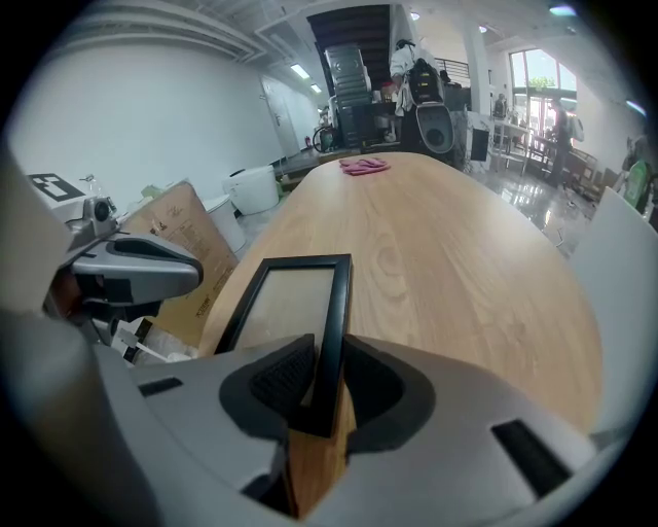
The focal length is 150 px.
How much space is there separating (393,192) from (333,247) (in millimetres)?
187

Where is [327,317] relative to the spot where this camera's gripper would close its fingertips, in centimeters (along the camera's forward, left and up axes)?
(1.3, -0.6, 0.8)

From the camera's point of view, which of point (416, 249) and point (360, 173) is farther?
point (360, 173)

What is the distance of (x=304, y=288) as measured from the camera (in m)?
0.139

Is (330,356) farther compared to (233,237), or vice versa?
(233,237)

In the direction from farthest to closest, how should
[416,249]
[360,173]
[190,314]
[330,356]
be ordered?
[190,314]
[360,173]
[416,249]
[330,356]

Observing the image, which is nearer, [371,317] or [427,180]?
[371,317]

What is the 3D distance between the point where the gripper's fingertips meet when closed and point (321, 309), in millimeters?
23

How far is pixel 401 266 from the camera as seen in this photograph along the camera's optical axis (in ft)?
0.500

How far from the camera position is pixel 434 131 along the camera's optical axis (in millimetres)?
936

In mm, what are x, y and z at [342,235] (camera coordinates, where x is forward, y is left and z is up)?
(213, -19, 36)

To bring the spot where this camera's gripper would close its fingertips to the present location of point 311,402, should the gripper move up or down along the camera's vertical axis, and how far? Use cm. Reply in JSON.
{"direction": "down", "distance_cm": 4.4}

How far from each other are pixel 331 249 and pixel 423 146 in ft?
5.772

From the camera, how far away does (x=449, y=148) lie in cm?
91.9

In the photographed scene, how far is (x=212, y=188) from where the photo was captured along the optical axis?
137.7 centimetres

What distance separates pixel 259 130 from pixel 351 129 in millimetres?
1549

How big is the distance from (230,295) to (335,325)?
142mm

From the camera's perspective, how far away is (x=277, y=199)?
5.643 feet

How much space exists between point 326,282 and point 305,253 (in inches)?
2.90

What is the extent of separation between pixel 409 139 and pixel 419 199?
157.6cm

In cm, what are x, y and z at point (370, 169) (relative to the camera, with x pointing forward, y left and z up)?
(40.3, -12.1, 26.7)

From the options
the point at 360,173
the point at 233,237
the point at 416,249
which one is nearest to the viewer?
the point at 416,249

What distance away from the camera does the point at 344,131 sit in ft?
6.271

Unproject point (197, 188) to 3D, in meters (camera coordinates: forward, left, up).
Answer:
(1.201, 1.320, 0.731)

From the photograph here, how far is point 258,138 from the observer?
6.712 ft

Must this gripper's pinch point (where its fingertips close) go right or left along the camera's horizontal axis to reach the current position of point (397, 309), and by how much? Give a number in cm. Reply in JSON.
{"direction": "right", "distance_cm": 6.5}

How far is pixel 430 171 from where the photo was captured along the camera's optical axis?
34.5 centimetres
